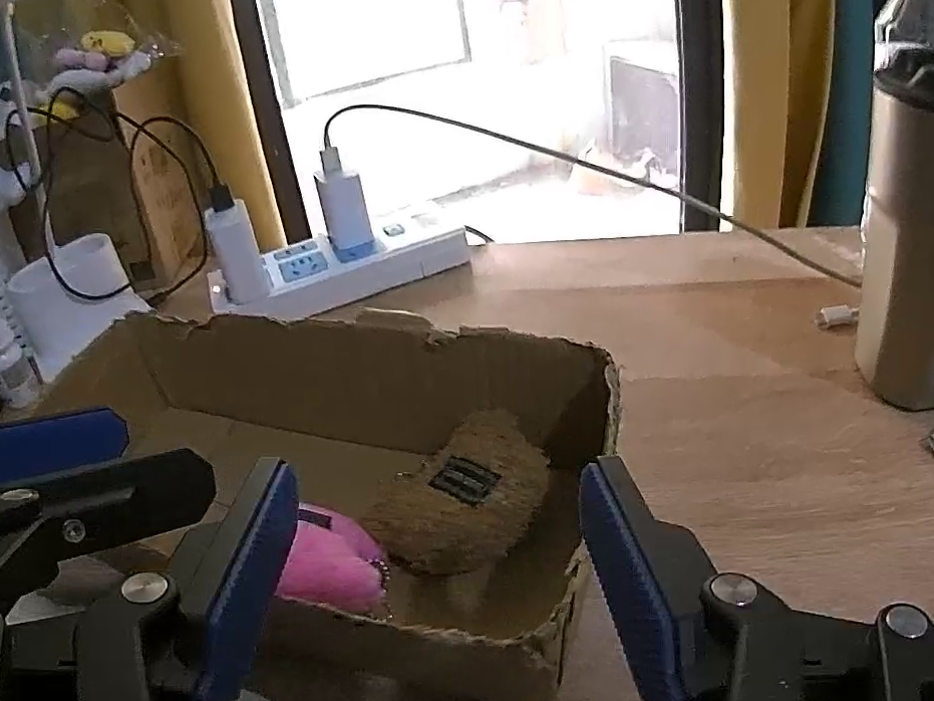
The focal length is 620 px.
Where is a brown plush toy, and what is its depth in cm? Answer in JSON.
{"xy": [454, 516], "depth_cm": 21.2}
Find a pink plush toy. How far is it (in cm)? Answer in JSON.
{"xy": [337, 566], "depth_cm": 18.8}
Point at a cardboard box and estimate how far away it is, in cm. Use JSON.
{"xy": [354, 403], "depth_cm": 28.8}
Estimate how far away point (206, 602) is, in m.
0.073
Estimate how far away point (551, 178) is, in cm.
220.2
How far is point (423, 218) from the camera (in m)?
0.471
